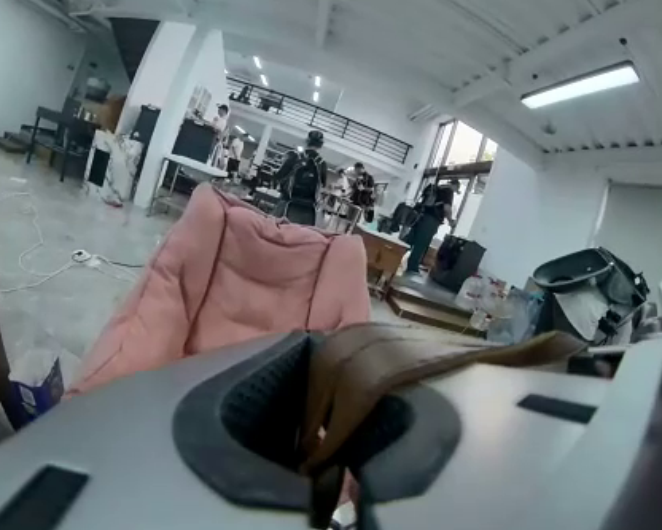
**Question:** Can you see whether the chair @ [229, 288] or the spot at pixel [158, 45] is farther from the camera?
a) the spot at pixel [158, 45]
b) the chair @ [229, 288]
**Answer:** a)

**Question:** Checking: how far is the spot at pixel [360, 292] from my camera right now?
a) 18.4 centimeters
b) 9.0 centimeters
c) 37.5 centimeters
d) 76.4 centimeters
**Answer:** d)

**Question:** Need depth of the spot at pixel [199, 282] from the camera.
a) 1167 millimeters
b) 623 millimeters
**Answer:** b)

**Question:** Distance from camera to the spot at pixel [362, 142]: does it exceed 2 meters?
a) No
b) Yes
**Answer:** b)

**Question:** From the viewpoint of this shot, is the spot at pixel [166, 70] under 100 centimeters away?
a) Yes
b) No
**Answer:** b)

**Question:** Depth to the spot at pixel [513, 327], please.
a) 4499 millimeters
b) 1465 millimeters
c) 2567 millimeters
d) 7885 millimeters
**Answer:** c)

